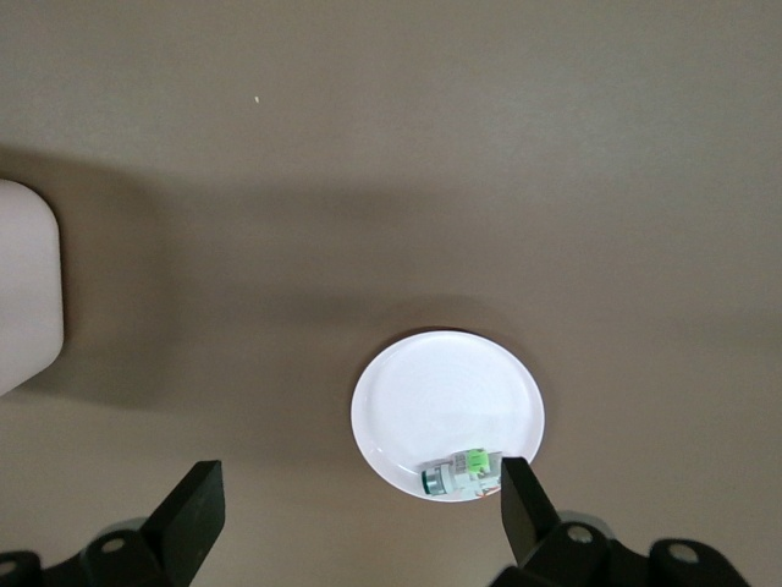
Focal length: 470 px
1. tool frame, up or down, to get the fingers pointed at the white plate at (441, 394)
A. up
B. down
B. down
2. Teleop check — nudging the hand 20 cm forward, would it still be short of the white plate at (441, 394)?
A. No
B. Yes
B. Yes
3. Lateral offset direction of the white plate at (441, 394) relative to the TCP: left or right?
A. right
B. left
A. right
